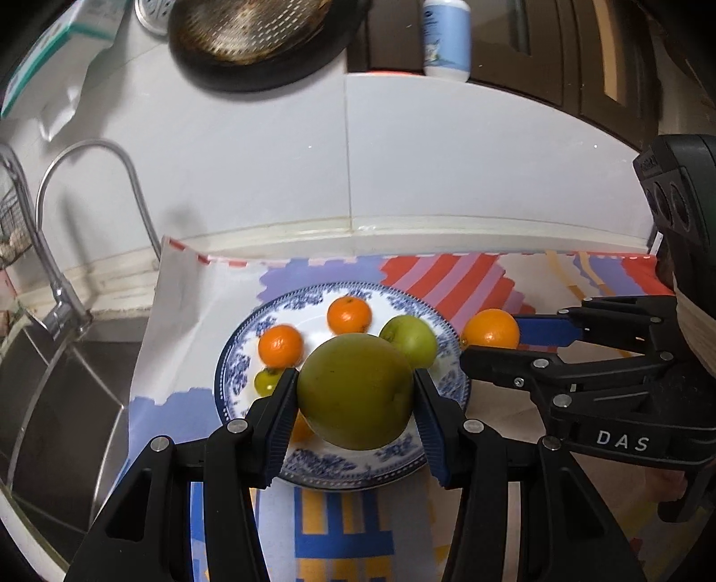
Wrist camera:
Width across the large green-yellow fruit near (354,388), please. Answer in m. 0.044 meters
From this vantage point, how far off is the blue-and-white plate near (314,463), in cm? 15.9 centimeters
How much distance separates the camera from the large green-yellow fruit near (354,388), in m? 0.089 meters
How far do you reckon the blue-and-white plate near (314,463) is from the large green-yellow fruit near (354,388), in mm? 108 millimeters
